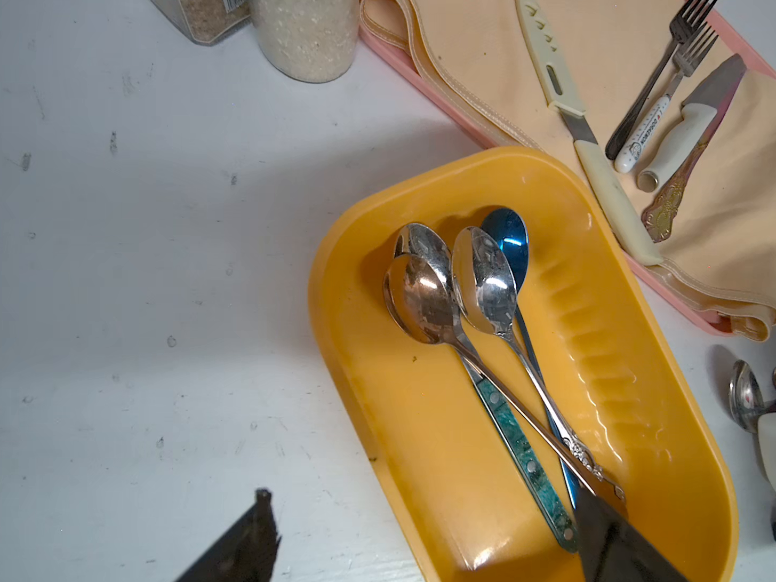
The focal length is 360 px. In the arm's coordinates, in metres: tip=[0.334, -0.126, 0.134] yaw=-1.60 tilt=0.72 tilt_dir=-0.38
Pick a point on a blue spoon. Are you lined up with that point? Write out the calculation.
Blue spoon: at (505, 226)
Spot straight below the gripper: (385, 465)
Error right in the picture ≈ 0.076 m
Error up in the picture ≈ 0.118 m
Picture right, in the arm's axes = (cos(yaw), sin(yaw)) = (cos(-1.60), sin(-1.60)) = (-0.029, -1.000)
Picture up, in the arm's axes = (-sin(yaw), cos(yaw)) = (1.000, -0.029)
Move = error right × picture right + error up × picture up = 0.076 × (-0.029, -1.000) + 0.118 × (1.000, -0.029) = (0.116, -0.079) m
Target = tip + move = (0.334, -0.126) + (0.116, -0.079) = (0.450, -0.205) m
Length of the move = √(0.116² + (-0.079)²) = 0.140 m
Lined up (within 0.02 m)? 0.140 ≥ 0.02, so no
